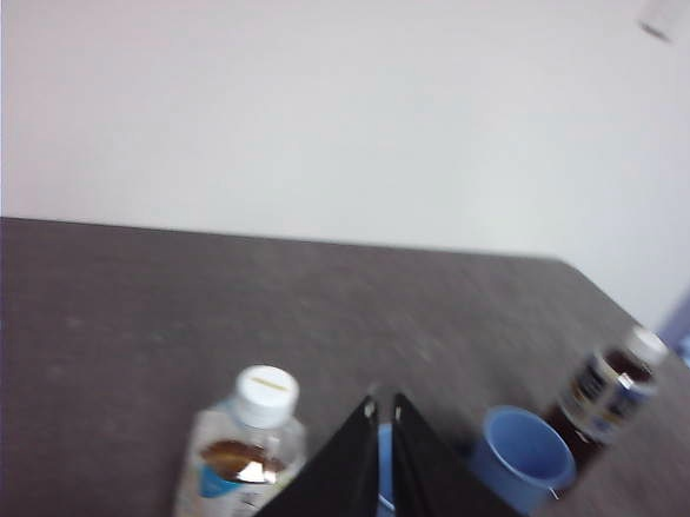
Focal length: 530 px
what's the side-to-side gap from the fingers to the bottle at (616, 382) right: 21.8 cm
